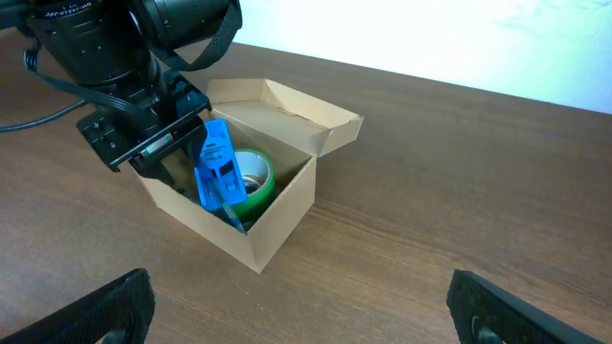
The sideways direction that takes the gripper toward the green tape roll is left.
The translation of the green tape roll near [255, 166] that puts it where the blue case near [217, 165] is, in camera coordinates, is 4 centimetres to the left, 0 centimetres up and 5 centimetres back.
